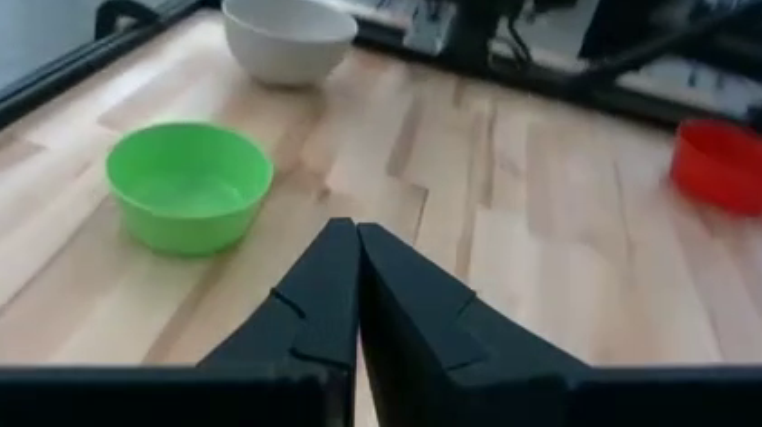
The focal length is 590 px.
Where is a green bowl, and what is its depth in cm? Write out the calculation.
Position in the image: (190, 170)
Edges: (113, 189), (266, 189)
Span in the image = 266 - 113 = 153 px
Physical span ~ 11.2 cm
Distance from the camera = focal length * physical span / span in the image = 590 * 11.2 / 153 = 43.2 cm
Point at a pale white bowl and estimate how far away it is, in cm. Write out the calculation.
Position in the image: (283, 62)
Edges: (225, 31), (346, 52)
Span in the image = sqrt((346 - 225)**2 + (52 - 31)**2) = 123 px
Physical span ~ 13.1 cm
Distance from the camera = focal length * physical span / span in the image = 590 * 13.1 / 123 = 62.8 cm
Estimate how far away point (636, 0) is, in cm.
112.7
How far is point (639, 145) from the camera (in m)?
0.669
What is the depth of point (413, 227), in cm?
49.9
